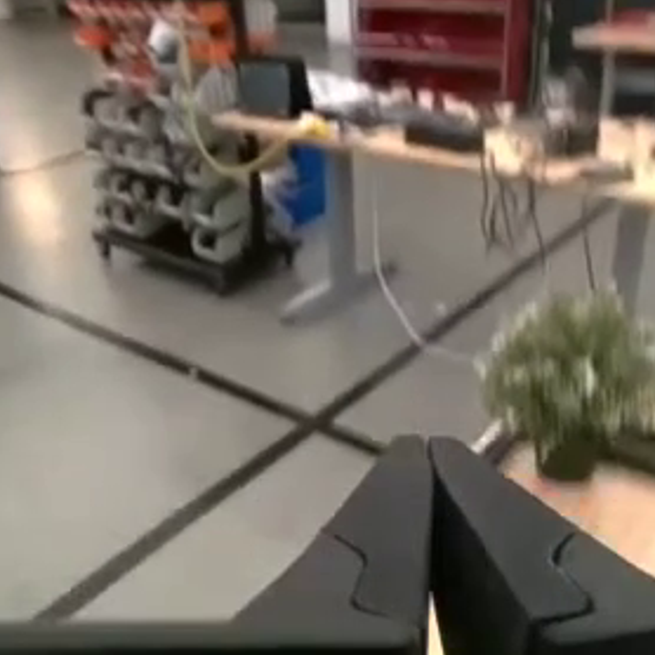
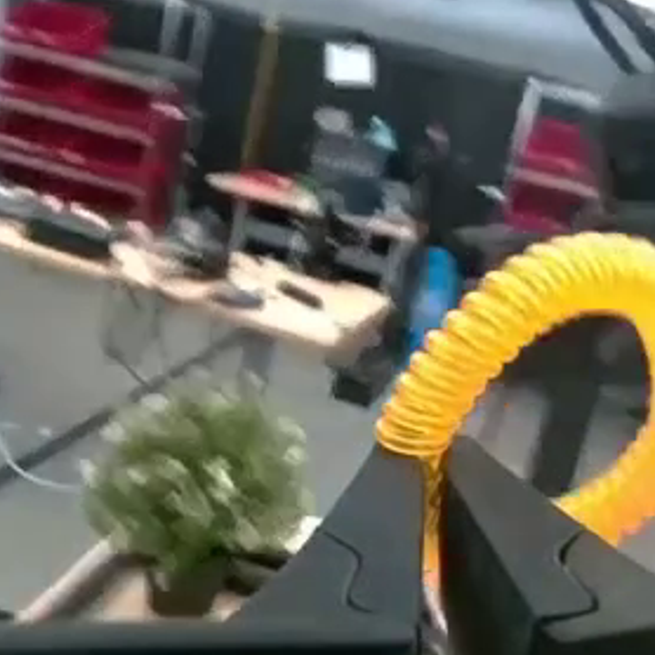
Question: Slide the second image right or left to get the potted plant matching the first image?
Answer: right

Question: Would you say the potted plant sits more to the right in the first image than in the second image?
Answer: yes

